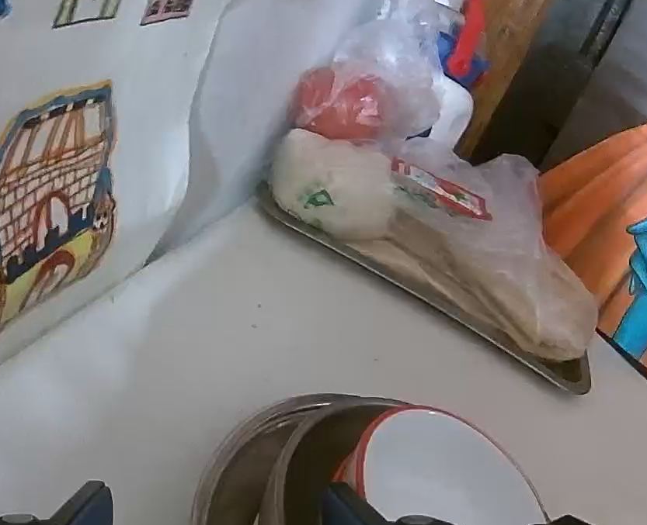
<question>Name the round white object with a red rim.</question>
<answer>It is a white bowl with a red rim.</answer>
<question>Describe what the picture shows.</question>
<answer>A white surface holds a metal tray of plastic-wrapped items and some nested metal and white bowls, beside a white backdrop with a colorful painted building.</answer>
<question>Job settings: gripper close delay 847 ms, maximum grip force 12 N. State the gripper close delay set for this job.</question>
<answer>847 ms</answer>
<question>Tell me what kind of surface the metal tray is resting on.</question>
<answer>It is resting on a plain white tabletop or counter.</answer>
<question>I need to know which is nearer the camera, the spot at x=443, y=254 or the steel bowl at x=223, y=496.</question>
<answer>the steel bowl at x=223, y=496</answer>
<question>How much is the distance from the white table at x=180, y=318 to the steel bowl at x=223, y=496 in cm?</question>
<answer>13.2 cm</answer>
